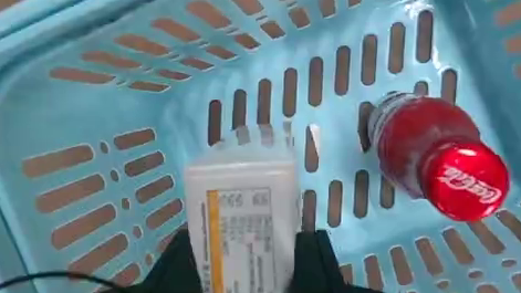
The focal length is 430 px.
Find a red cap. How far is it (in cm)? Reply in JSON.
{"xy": [465, 179], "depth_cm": 14.1}
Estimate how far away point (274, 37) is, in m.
0.309
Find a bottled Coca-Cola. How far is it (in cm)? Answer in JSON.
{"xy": [433, 152], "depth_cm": 15.2}
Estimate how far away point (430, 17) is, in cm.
31.5
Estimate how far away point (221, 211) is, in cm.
12.0
